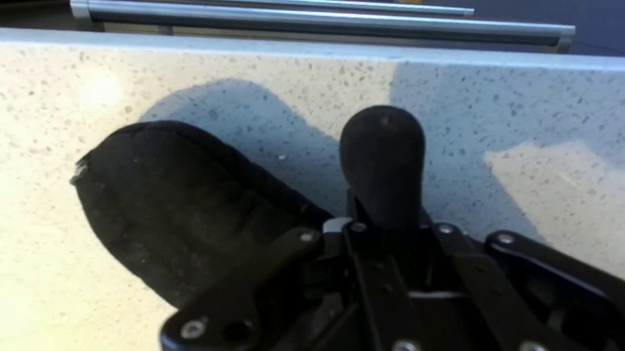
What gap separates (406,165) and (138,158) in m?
0.12

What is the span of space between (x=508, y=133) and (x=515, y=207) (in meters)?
0.06

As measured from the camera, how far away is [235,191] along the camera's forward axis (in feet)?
0.55

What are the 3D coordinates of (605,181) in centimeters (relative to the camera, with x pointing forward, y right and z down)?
(22.5, 18.2, 0.3)

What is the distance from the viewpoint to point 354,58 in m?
0.18

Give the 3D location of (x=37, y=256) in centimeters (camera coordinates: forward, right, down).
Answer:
(21.9, -17.0, 4.8)

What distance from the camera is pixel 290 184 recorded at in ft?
0.68

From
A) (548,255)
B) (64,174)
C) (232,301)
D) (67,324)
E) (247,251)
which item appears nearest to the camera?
(232,301)

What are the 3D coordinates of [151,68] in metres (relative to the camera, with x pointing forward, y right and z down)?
(0.172, -0.079, -0.052)

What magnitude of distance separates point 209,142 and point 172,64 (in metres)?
0.04

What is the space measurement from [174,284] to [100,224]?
4.3 cm

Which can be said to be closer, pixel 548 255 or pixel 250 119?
pixel 548 255

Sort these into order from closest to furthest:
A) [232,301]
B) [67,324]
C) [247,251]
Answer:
[232,301] < [247,251] < [67,324]

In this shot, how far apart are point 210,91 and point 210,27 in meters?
0.09

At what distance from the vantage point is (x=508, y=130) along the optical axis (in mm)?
203

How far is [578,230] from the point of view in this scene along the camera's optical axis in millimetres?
242

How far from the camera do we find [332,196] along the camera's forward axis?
21.4cm

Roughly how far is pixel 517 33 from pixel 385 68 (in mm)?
139

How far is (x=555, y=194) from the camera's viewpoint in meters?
0.23

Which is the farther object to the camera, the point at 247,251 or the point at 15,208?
the point at 15,208

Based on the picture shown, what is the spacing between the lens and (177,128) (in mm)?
170

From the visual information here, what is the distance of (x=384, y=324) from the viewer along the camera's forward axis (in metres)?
0.07

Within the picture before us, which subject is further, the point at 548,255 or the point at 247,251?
the point at 247,251
